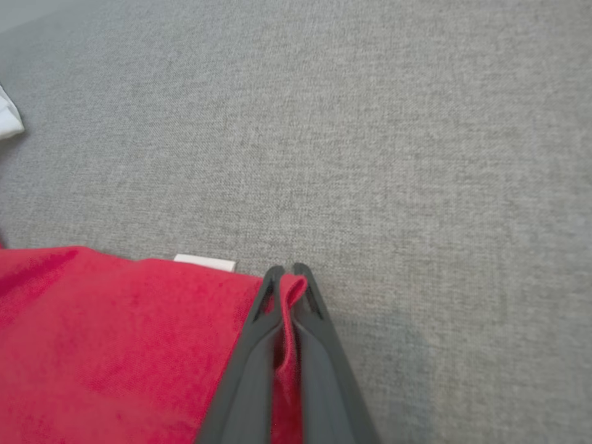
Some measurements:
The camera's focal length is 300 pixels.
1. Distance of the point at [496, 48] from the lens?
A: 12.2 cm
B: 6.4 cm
A
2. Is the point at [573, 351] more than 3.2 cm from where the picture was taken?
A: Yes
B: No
A
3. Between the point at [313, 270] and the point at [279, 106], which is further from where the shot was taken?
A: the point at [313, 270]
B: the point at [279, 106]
B
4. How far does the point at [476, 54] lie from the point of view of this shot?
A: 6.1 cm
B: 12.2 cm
B
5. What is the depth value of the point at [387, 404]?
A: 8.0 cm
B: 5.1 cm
A
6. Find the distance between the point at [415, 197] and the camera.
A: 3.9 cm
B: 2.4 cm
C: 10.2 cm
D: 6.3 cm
C
